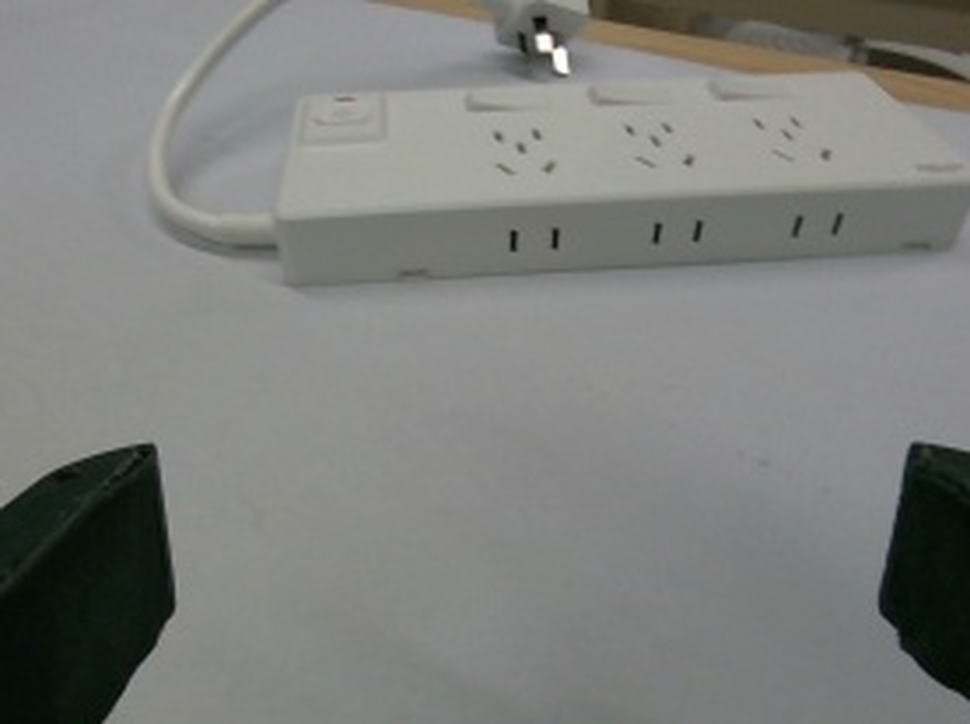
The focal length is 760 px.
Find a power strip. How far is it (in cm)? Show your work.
Pixel: (733, 166)
Endpoints: (283, 191), (961, 160)
Span in pixels = √((961 − 283)² + (191 − 160)²) = 679 px
Actual span ≈ 20.9 cm
Distance = focal length × actual span / span in pixels = 760 × 20.9 / 679 = 23.4 cm
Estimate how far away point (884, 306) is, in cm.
22.2
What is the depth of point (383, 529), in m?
0.168
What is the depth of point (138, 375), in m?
0.207
